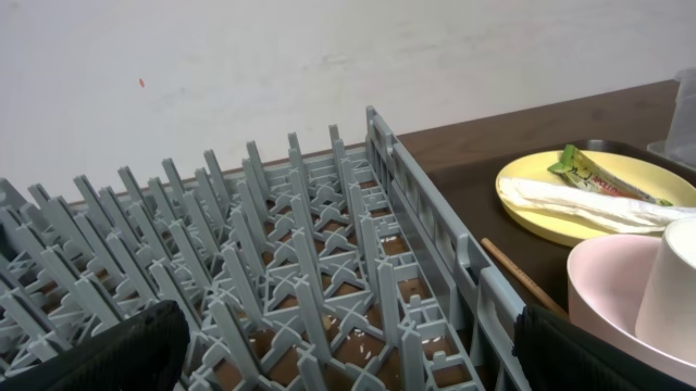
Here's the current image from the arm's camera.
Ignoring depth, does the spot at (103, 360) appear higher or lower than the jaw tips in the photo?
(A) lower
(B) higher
A
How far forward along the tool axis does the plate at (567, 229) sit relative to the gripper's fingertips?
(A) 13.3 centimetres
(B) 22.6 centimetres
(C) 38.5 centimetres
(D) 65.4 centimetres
B
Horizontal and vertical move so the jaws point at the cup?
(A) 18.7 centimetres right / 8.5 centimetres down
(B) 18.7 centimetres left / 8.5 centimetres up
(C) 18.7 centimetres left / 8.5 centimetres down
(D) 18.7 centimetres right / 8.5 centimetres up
A
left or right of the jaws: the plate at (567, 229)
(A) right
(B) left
A
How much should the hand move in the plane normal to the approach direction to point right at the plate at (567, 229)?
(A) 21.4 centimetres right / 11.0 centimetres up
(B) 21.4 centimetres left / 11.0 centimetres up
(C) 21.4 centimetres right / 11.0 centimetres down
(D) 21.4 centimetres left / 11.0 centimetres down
C
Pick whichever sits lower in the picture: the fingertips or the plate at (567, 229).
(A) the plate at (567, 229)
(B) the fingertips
B
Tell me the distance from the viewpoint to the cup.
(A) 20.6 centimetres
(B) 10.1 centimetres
A
